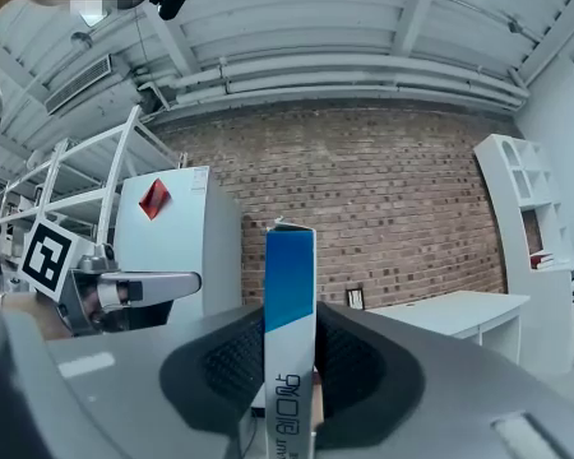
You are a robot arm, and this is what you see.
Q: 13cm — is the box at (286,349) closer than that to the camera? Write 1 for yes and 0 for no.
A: 1
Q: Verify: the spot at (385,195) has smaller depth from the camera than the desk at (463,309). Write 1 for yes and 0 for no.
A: 0
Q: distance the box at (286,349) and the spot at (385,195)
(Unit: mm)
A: About 1478mm
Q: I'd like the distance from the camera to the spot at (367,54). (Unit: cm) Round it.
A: About 134cm
